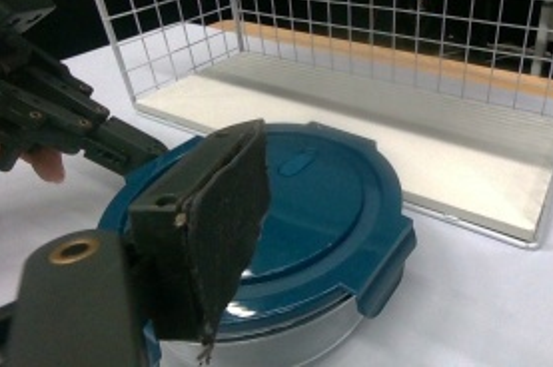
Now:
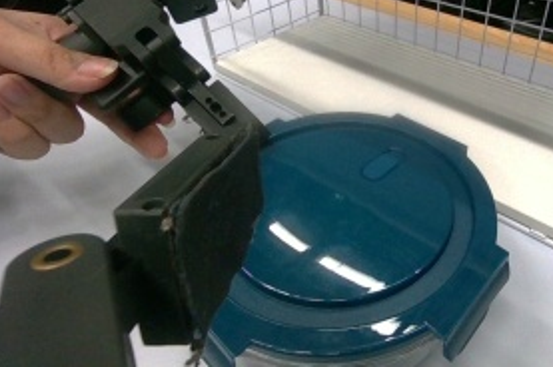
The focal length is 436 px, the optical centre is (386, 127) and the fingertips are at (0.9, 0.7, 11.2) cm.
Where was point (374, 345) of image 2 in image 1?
[294, 306]
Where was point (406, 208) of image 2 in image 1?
[320, 195]
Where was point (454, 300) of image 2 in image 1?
[364, 263]
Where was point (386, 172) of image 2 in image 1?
[301, 168]
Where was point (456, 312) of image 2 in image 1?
[366, 272]
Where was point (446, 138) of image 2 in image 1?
[356, 136]
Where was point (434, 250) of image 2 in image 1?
[346, 226]
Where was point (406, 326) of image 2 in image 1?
[322, 289]
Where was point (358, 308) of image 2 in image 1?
[278, 280]
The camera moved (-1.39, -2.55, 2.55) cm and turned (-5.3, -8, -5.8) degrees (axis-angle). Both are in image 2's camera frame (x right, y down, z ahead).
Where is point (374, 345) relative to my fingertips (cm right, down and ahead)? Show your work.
Same point in image 1: (294, 306)
Lens distortion: small
With the camera's turn undone = (294, 306) rotated by (5.3, 8, 5.8) degrees = (343, 251)
Disparity in y = 251 - 345 = -94 px
Pixels from centre = 251 - 127 = 124 px
Depth = (focal length * move down - pixels from centre * move ahead) / disparity = (436 * (-2.55) - 124 * 2.55) / (-94) = (-1111.8 - 316.2) / (-94) = -1428 / (-94) = 15.2 cm
Right of the camera = (x - centre x) * depth / focal length = (374 - 386) * 15.2 / 436 = -0.4 cm
Down from the camera = (y - centre y) * depth / focal length = (345 - 127) * 15.2 / 436 = 7.6 cm
Offset = (right, down, depth) - fingertips = (-0.4, 7.6, 15.2) - (0.9, 0.7, 11.2) = (-1.3, 6.9, 4.0) cm
Would closing now pinch that exact spot? no
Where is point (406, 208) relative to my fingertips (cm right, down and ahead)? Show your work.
Same point in image 1: (320, 195)
Lens distortion: small
With the camera's turn undone = (320, 195) rotated by (5.3, 8, 5.8) degrees = (377, 150)
Disparity in y = 150 - 208 = -58 px
Pixels from centre = 150 - 127 = 23 px
Depth = (focal length * move down - pixels from centre * move ahead) / disparity = (436 * (-2.55) - 23 * 2.55) / (-58) = (-1111.8 - 58.65) / (-58) = -1170.45 / (-58) = 20.2 cm
Right of the camera = (x - centre x) * depth / focal length = (406 - 386) * 20.2 / 436 = 0.9 cm
Down from the camera = (y - centre y) * depth / focal length = (208 - 127) * 20.2 / 436 = 3.8 cm
Offset = (right, down, depth) - fingertips = (0.9, 3.8, 20.2) - (0.9, 0.7, 11.2) = (0.0, 3.1, 9.0) cm
Would closing now pinch that exact spot? no
